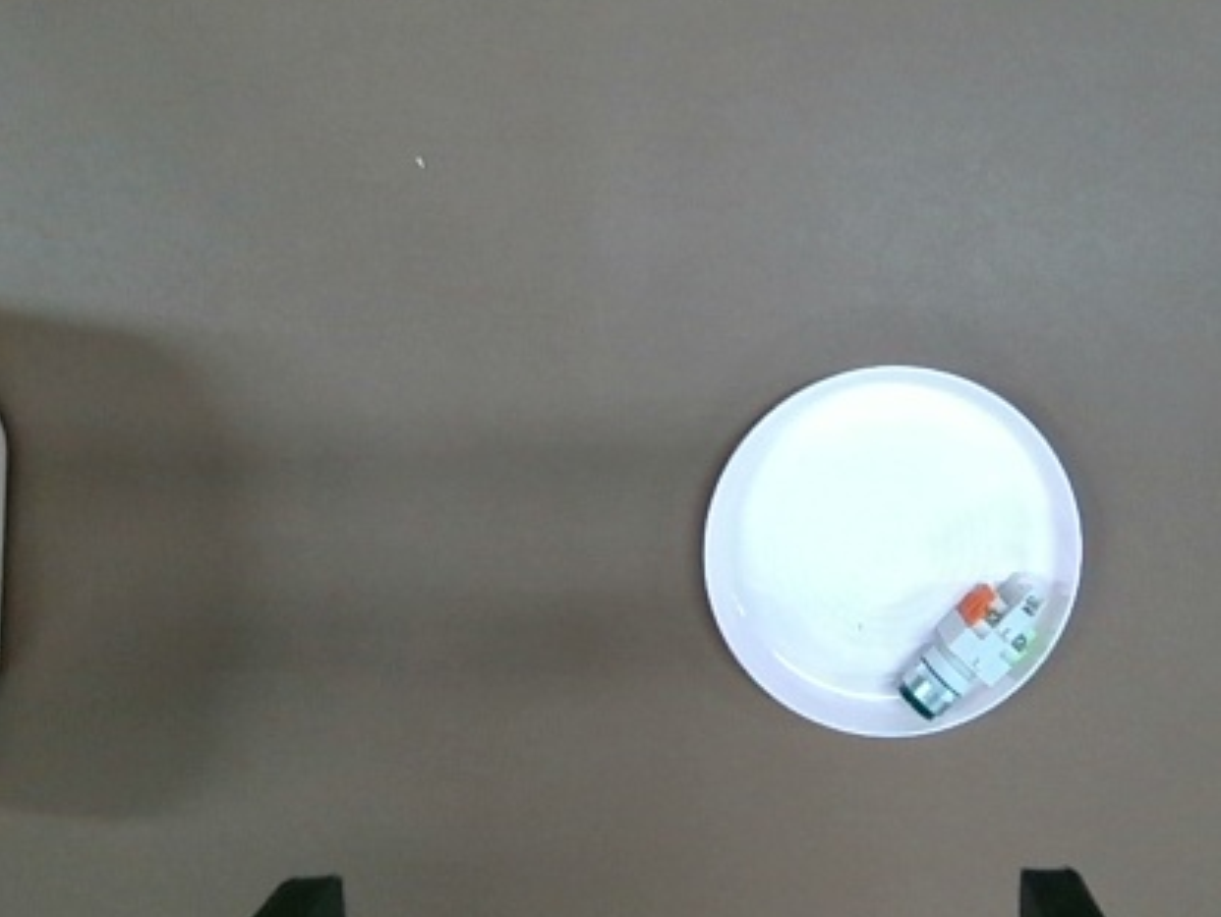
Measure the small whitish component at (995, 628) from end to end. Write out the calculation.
Real size ≈ 8.8 cm
Endpoints: (911, 705), (1044, 584)
Size in pixels = √((1044 - 911)² + (705 - 584)²) = 180 px
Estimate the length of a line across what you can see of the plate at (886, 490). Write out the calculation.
Real size ≈ 18.3 cm
Endpoints: (706, 551), (1080, 551)
Size in pixels = 1080 - 706 = 374 px
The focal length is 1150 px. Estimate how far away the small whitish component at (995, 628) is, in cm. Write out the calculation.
Depth = focal length × real size / size in pixels = 1150 × 8.8 / 180 = 56.2 cm
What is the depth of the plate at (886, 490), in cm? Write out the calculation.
Depth = focal length × real size / size in pixels = 1150 × 18.3 / 374 = 56.3 cm
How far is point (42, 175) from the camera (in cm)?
55.0
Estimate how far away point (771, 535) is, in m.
0.57
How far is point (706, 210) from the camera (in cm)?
55.1
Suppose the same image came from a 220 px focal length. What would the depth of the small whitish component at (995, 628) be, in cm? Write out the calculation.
Depth = focal length × real size / size in pixels = 220 × 8.8 / 180 = 10.8 cm
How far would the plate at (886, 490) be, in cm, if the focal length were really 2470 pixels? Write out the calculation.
Depth = focal length × real size / size in pixels = 2470 × 18.3 / 374 = 120.9 cm
